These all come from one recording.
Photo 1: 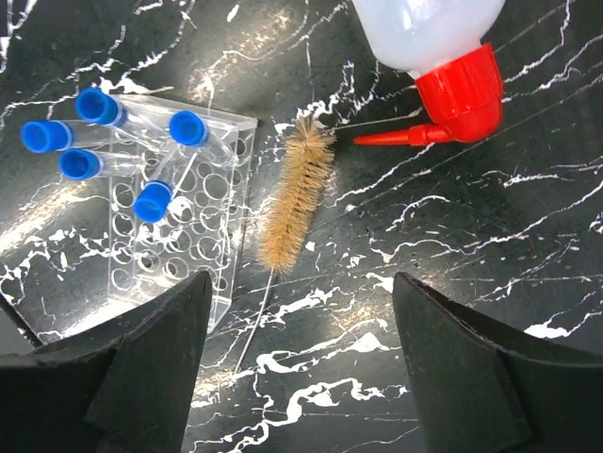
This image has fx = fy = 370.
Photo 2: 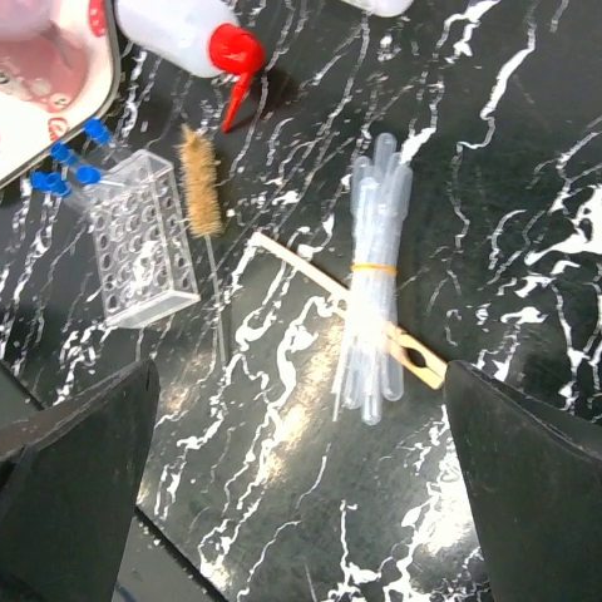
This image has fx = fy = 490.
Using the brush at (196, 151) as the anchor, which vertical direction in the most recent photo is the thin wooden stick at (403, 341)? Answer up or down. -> down
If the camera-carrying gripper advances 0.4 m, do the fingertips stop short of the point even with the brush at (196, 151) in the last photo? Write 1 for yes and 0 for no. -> 0
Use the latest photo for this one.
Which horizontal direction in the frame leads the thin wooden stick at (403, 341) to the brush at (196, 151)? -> left
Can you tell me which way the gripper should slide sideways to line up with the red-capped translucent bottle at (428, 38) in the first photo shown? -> right
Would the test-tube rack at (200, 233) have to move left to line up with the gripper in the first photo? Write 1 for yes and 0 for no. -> 0
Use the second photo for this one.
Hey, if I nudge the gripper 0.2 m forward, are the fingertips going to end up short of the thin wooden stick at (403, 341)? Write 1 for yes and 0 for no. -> 0
